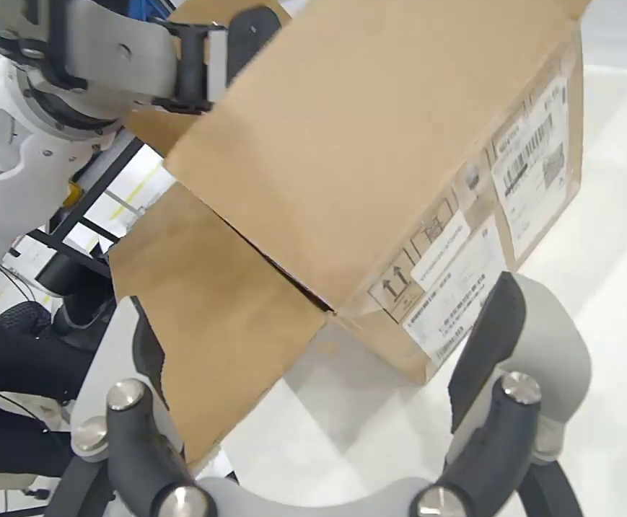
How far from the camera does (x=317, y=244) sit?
186mm

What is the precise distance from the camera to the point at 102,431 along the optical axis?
0.080m

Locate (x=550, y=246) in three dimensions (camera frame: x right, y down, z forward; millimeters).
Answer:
(213, -9, 299)

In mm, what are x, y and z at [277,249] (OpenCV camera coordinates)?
(-19, -2, 187)

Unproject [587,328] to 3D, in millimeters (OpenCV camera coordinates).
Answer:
(213, 56, 255)

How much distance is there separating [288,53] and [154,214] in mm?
271

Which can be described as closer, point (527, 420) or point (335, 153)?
point (527, 420)

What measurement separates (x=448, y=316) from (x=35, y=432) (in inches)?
40.23

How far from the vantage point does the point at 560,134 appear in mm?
242

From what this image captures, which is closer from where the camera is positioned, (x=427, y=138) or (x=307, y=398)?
(x=427, y=138)

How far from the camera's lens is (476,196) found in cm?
21.3

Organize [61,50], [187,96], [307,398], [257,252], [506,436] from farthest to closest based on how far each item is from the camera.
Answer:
[307,398]
[257,252]
[187,96]
[61,50]
[506,436]

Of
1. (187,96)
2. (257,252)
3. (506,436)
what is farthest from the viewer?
(257,252)

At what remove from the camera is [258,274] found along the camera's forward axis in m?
0.248

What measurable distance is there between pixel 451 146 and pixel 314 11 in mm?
107

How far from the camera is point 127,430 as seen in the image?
7.7 cm

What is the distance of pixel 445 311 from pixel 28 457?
3.437ft

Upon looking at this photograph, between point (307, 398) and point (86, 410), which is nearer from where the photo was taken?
point (86, 410)

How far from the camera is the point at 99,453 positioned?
0.257 ft

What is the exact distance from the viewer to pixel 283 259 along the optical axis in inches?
7.34

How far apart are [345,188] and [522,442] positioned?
14.4 centimetres

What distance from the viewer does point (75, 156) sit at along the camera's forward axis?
0.296 meters

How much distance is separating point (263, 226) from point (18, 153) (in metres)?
0.241
